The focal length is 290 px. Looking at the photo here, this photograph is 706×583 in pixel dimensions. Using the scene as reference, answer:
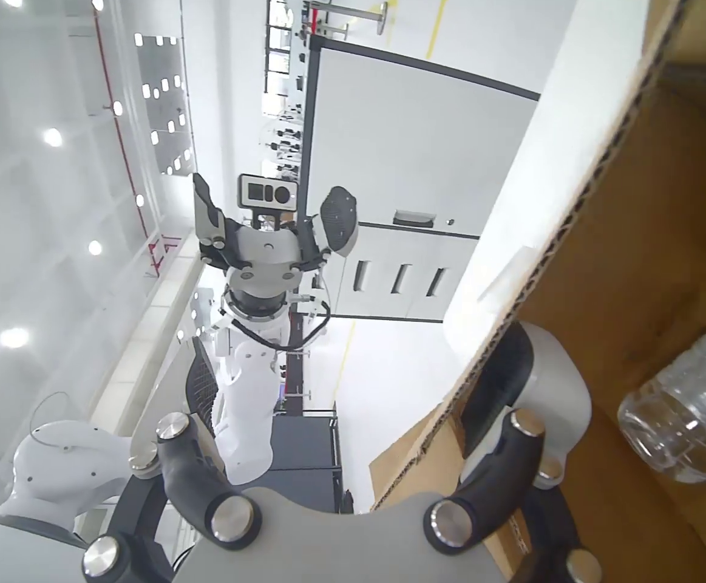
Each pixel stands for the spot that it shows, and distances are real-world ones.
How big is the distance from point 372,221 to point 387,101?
0.285 metres

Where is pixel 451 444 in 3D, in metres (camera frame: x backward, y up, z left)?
(-0.216, -0.116, -0.073)

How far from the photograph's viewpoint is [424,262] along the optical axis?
3.050 feet

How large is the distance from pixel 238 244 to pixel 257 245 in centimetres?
1.6

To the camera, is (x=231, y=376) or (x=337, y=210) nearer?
(x=337, y=210)

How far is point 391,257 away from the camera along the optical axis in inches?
35.69

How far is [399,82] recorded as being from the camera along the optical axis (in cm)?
62.3

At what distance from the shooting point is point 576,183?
32.6 cm

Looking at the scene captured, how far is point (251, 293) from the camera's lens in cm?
29.4

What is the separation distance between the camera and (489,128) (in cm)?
69.5

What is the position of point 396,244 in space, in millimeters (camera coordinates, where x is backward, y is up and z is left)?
(-876, 124, -123)

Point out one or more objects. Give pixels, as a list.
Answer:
- bottle [683, 418]

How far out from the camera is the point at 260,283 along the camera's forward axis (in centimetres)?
28.7

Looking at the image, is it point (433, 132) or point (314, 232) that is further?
point (433, 132)

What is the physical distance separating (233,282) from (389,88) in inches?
22.75

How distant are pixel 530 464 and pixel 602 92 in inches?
15.60

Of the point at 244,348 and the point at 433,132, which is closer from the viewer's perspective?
the point at 244,348

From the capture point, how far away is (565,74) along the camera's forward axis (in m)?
0.344
